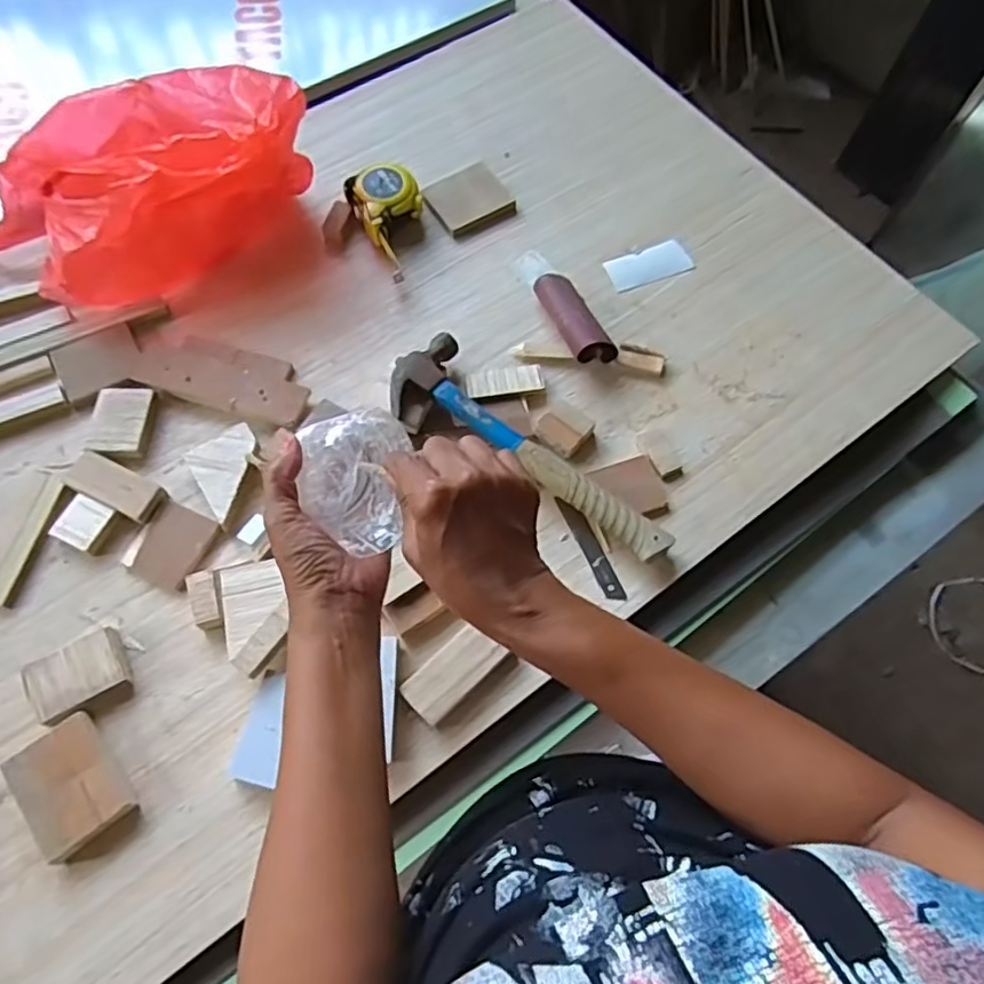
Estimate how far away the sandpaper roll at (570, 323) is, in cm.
67.3
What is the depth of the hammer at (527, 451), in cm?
60.0
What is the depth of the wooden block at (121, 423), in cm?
62.5
